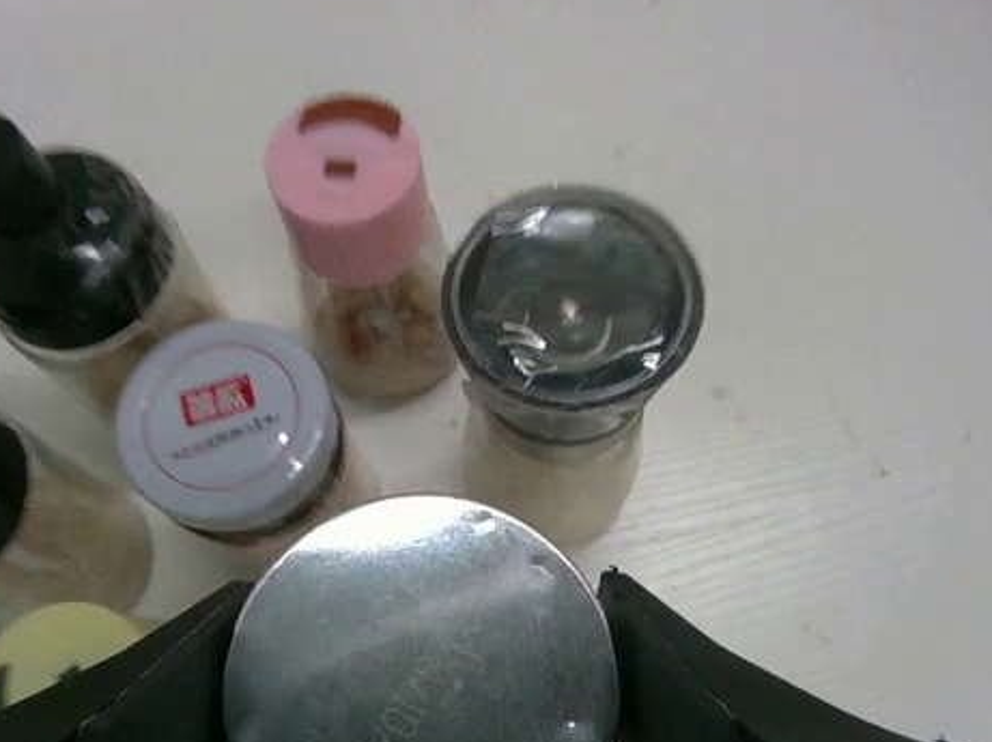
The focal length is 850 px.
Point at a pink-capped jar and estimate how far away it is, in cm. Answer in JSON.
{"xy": [347, 170], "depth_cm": 24.6}
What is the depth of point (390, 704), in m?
0.11
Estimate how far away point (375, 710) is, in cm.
11.3
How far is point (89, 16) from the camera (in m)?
0.41
